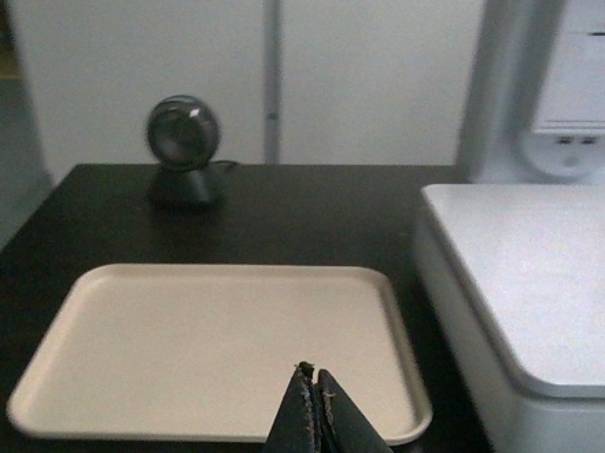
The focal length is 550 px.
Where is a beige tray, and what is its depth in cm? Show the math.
Location: (154, 350)
Endpoints: (36, 351), (411, 355)
Apparent size = √((411 − 36)² + (355 − 351)²) = 375 px
True size ≈ 30.5 cm
Depth = focal length × true size / apparent size = 550 × 30.5 / 375 = 44.7 cm
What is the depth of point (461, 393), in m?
0.416
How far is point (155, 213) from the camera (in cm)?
68.9
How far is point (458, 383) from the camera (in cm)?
42.5
